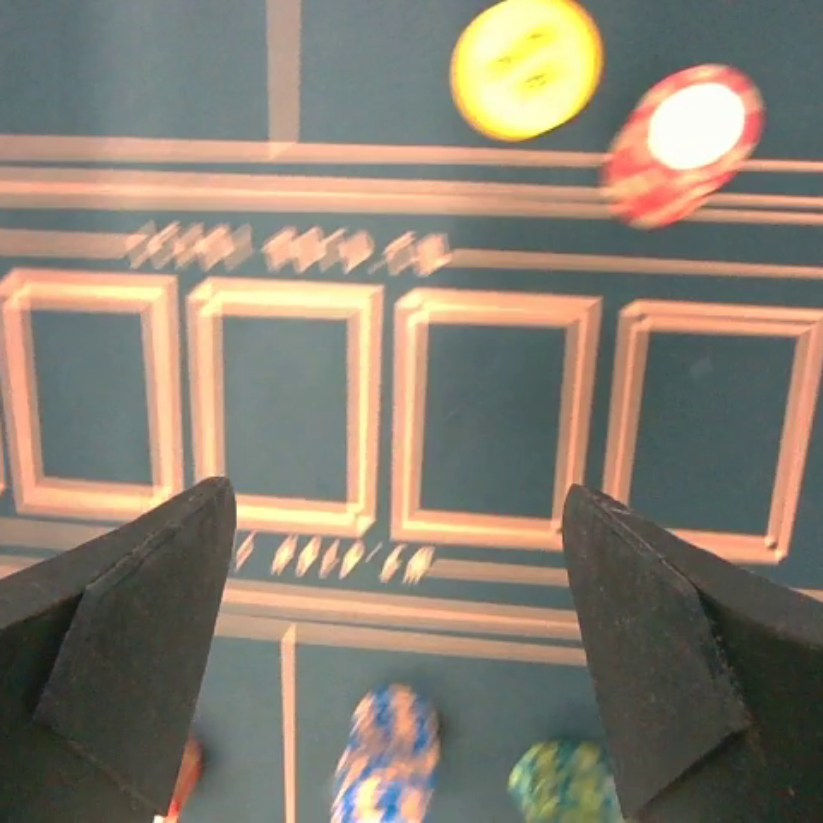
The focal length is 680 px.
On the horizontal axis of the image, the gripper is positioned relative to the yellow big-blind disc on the left.
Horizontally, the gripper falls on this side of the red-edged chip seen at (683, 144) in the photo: left
